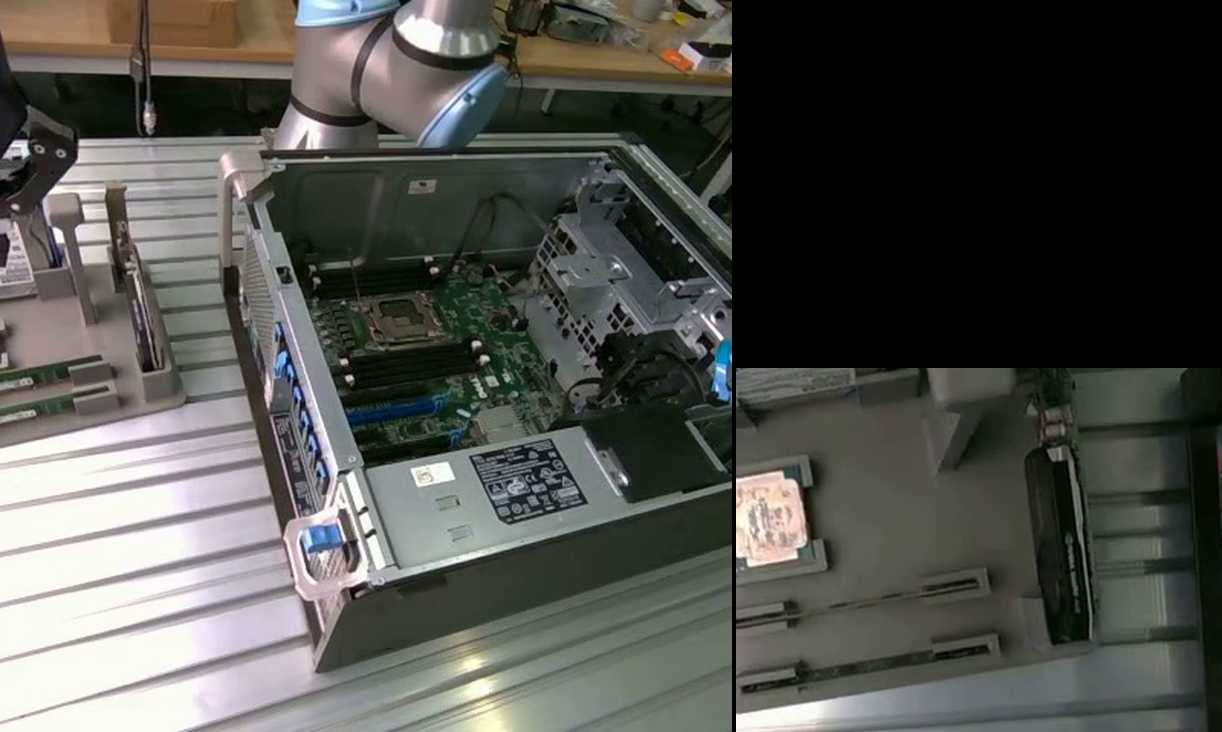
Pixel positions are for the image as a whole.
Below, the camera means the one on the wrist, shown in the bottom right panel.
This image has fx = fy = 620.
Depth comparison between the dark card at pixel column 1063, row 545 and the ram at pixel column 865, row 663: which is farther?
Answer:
the ram
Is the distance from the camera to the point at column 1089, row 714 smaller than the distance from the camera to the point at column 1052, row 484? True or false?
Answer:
false
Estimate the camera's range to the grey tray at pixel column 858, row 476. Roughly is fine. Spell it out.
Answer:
thirty-five centimetres
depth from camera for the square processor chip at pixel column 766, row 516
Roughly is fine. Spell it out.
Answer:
thirty-three centimetres
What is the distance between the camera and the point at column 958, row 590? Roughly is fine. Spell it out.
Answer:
thirty-three centimetres
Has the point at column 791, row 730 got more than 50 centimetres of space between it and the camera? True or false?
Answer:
false
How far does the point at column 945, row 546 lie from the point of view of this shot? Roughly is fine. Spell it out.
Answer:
thirty-five centimetres
